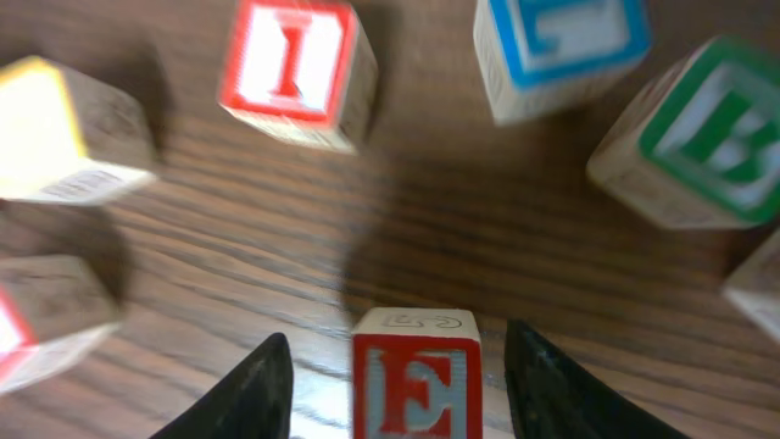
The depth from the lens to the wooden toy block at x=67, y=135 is 10.3 centimeters.
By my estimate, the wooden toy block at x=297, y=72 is 9.6 centimeters from the camera.
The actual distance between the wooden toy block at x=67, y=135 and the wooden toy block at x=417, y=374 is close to 10.8 centimeters.
